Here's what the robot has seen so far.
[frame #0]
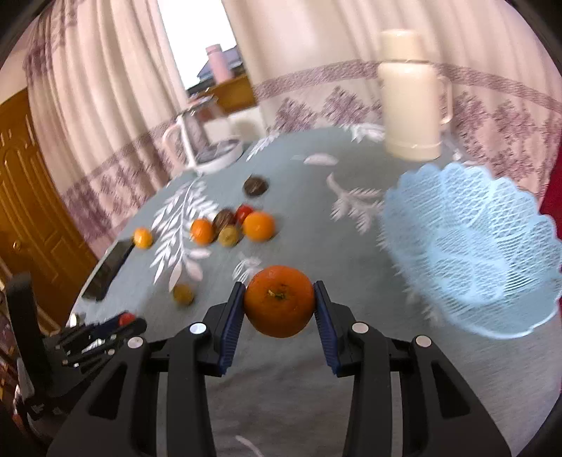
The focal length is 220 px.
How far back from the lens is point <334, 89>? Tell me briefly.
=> Its depth is about 49.7 cm.
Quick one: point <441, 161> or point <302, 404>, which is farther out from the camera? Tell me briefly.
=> Point <441, 161> is further away.
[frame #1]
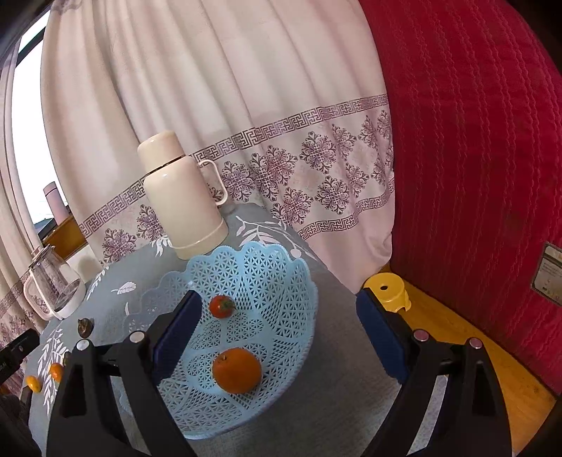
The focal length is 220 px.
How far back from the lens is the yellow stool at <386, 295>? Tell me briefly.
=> That's 84.1 cm.
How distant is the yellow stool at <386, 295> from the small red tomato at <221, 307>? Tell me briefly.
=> Around 84.6 cm.
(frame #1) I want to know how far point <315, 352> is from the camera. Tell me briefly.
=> That's 15.6 cm.
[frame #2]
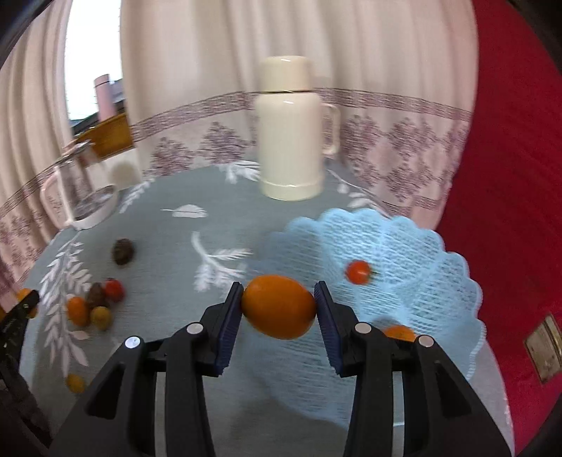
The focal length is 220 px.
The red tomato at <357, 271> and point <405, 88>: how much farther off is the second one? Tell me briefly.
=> Roughly 26.9 cm.
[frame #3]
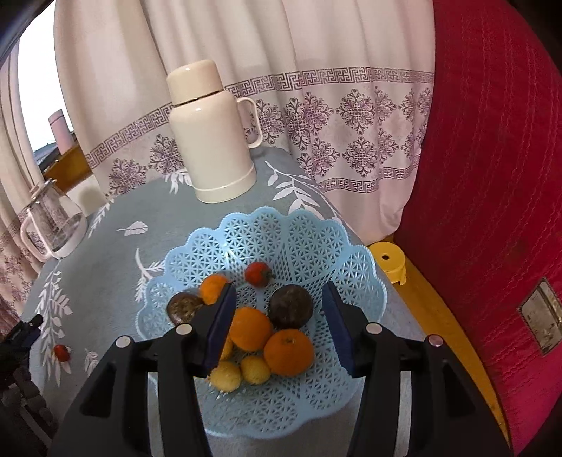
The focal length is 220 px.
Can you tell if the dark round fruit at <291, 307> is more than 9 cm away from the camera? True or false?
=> true
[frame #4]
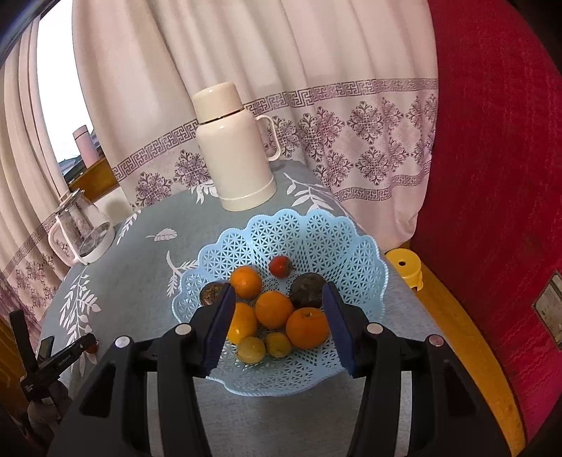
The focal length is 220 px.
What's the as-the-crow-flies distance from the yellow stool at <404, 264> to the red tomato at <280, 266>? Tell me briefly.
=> roughly 88.6 cm
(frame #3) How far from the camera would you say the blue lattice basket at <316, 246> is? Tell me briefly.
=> Estimated at 21.8 cm.
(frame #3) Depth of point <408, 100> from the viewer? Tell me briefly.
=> Depth: 56.5 cm.
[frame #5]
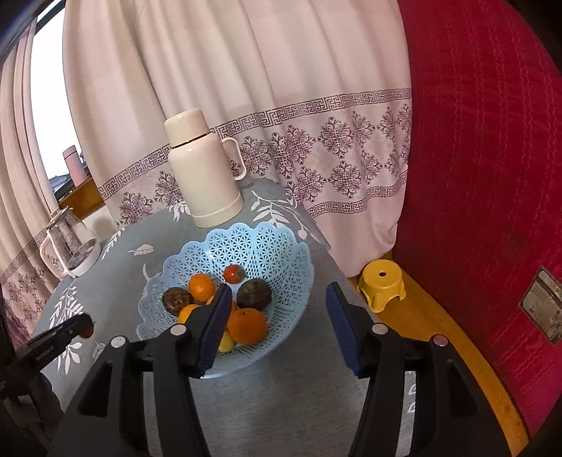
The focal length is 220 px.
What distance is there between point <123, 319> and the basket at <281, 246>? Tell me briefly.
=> My estimate is 29.2 cm.
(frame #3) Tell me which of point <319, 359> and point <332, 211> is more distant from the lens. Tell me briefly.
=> The more distant is point <332, 211>.
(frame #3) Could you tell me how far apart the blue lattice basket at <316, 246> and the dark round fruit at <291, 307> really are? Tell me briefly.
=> Around 7.0 cm, point to point.
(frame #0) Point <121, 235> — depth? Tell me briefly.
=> The depth is 42.4 cm.
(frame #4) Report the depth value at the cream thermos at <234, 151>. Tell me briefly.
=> 36.1 cm or so.
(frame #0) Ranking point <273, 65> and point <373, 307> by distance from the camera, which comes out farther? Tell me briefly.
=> It would be point <273, 65>.
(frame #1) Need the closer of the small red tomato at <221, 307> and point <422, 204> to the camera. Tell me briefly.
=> Closer: the small red tomato at <221, 307>
